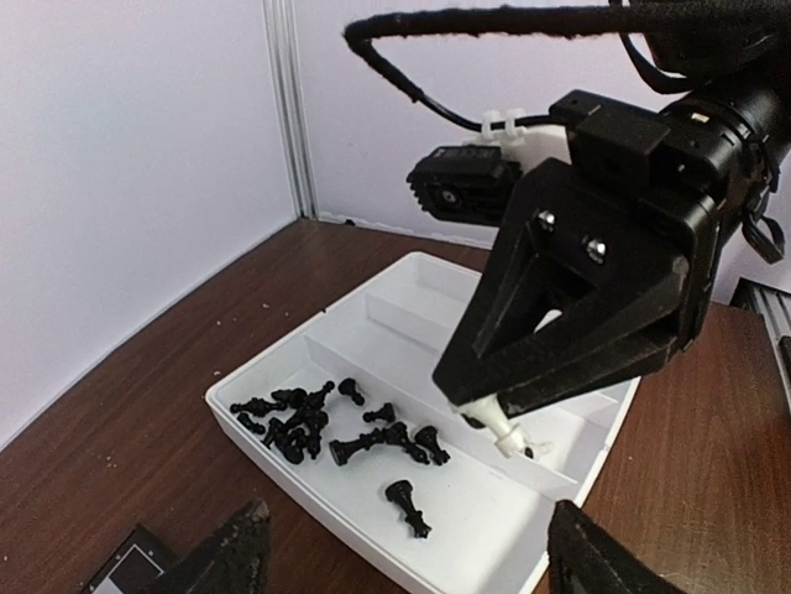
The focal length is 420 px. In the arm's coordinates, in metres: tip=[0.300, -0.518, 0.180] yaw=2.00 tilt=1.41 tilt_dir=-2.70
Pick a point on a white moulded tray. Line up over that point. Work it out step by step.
White moulded tray: at (487, 504)
Spot straight below the gripper: below the image
Gap right in the image ≈ 0.040 m
Gap up in the image ≈ 0.092 m
Image right, in the arm's axes = (cos(yaw), sin(yaw)) = (cos(2.00), sin(2.00)) = (-0.416, 0.909)
Image up, in the arm's axes = (-sin(yaw), cos(yaw)) = (-0.909, -0.416)
Move = gap right × image right + gap up × image up = 0.040 × (-0.416, 0.909) + 0.092 × (-0.909, -0.416) = (-0.100, -0.002) m
New position = tip + move = (0.300, -0.518) + (-0.100, -0.002) = (0.200, -0.520) m
Length of the move = √((-0.100)² + (-0.002)²) = 0.100 m
Already lined up (within 0.02 m)? 0.100 ≥ 0.02, so no
